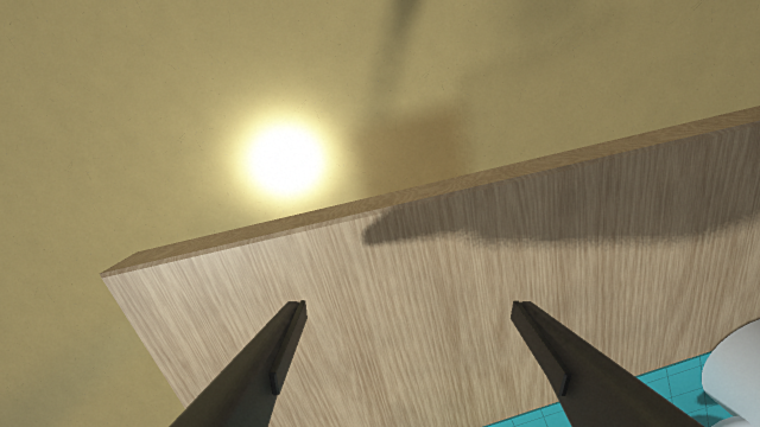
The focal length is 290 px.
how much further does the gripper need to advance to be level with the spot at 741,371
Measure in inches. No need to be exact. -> Roughly 1in ahead of the tips.
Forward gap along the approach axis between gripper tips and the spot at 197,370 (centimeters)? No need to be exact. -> That'd be 4cm.
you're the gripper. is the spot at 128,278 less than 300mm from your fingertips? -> yes
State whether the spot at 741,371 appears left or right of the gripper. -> Right, judging by the image.
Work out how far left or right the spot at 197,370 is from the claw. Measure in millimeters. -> For the spot at 197,370: 118mm to the left.
